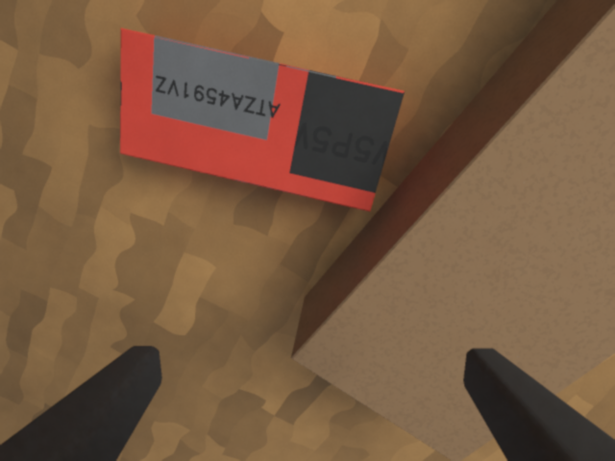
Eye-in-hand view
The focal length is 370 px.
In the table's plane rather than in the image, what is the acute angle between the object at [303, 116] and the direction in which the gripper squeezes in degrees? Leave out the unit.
12

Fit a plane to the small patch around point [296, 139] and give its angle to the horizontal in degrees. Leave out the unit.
0

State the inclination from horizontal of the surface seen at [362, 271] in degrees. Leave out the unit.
89

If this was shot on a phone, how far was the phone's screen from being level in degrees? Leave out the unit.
23

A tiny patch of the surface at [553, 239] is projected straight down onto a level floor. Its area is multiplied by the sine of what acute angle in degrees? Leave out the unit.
90

